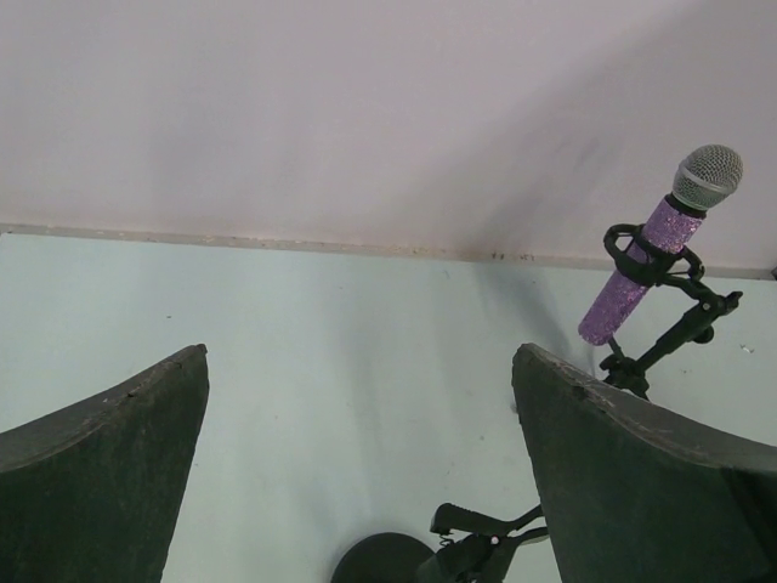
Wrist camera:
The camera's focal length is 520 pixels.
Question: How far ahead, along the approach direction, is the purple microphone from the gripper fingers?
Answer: The purple microphone: 11.4 inches.

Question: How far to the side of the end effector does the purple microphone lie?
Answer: Something like 11.9 inches to the right.

